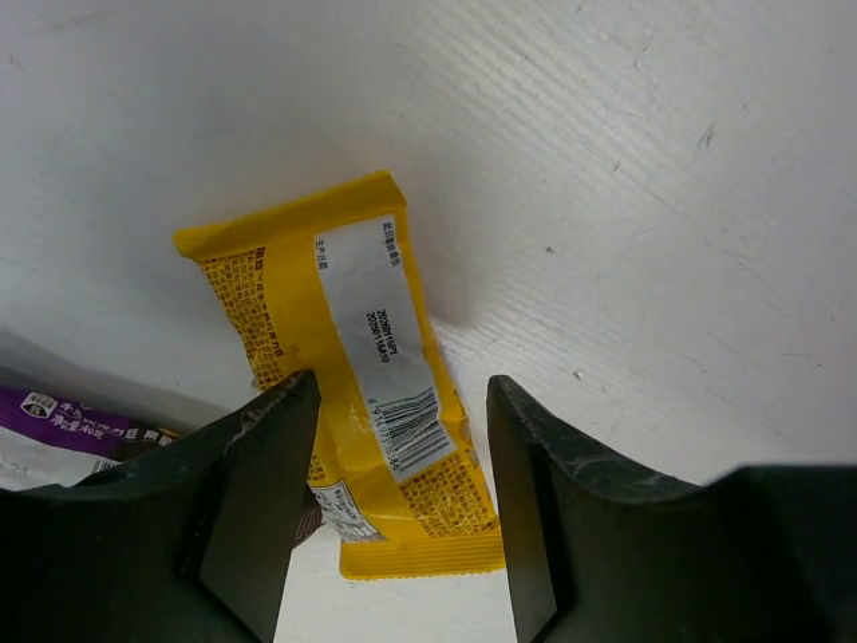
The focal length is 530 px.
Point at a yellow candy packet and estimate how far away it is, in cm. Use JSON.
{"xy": [314, 277], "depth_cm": 13.2}
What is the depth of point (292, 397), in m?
0.124
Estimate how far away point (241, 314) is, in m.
0.136
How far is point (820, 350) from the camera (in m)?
0.181
